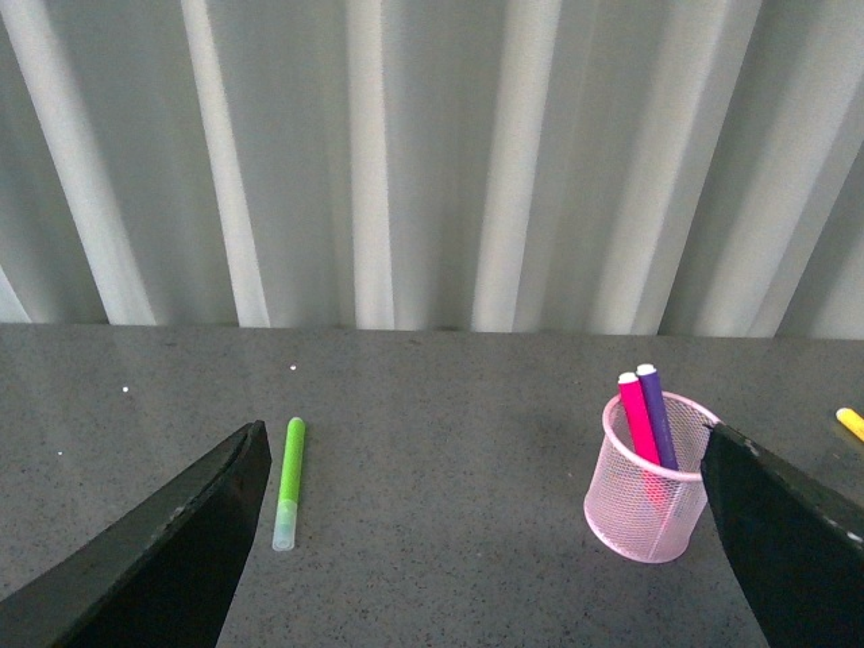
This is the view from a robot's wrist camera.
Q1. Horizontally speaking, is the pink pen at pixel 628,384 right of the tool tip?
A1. Yes.

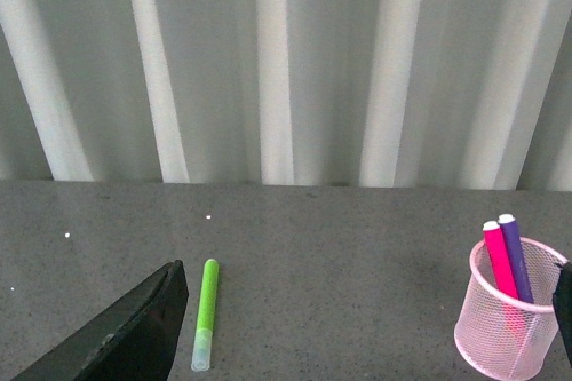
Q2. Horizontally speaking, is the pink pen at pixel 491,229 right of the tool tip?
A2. Yes.

